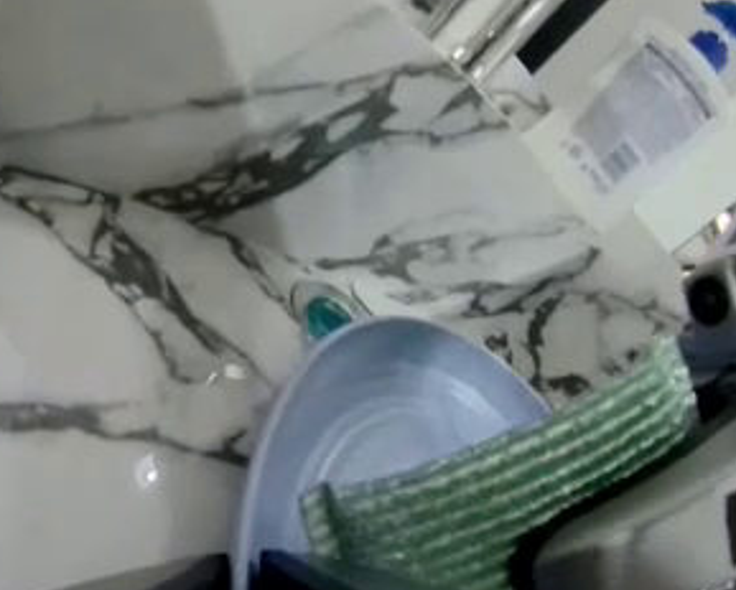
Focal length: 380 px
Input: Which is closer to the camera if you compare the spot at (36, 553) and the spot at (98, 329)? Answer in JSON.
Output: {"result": "spot at (36, 553)"}
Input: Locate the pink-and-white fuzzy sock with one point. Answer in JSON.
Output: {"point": null}
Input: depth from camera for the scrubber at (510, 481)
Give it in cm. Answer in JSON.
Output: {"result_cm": 9.3}
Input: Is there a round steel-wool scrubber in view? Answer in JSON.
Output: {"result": false}
